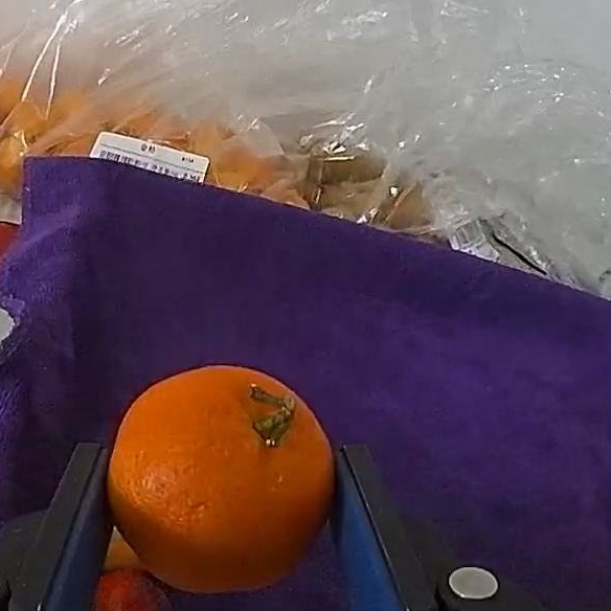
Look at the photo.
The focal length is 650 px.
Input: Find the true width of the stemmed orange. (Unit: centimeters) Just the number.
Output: 3.8
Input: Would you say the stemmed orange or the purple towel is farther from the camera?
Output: purple towel
